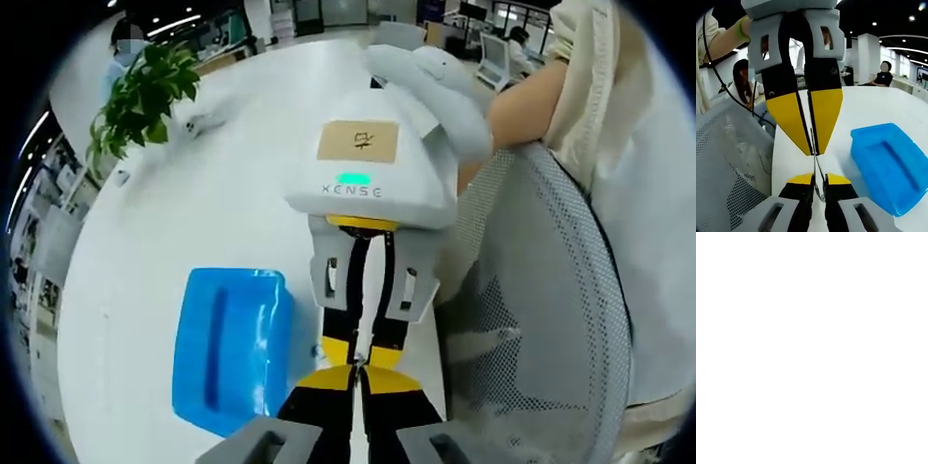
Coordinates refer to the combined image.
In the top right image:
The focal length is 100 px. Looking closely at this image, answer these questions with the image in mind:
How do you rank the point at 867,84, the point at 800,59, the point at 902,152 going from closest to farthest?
the point at 902,152, the point at 800,59, the point at 867,84

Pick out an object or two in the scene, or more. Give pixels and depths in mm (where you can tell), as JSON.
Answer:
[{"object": "tweezers", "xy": [819, 167]}, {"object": "chair", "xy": [716, 160]}, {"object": "container", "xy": [868, 140], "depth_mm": 186}, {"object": "white table", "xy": [875, 107], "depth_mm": 384}]

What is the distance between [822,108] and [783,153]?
181mm

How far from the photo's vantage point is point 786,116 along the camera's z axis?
0.06 m

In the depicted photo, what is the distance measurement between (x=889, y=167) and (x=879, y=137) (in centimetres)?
7.4

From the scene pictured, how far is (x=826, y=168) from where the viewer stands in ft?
0.55

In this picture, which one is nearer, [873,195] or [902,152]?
[873,195]

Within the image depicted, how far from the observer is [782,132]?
27.7 centimetres

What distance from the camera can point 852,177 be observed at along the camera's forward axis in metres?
0.14

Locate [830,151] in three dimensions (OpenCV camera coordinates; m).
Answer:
(0.038, 0.074, 0.204)

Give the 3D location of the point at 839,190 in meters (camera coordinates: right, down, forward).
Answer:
(0.020, 0.056, 0.060)

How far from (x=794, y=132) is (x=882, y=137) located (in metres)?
0.21

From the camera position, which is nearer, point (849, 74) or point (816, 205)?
point (816, 205)

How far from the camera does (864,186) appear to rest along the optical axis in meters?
0.12

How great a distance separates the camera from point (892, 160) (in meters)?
0.15

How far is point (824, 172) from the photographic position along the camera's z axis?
0.16 meters

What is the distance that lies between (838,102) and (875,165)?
169 millimetres

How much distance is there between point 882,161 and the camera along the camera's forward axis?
6.00 inches
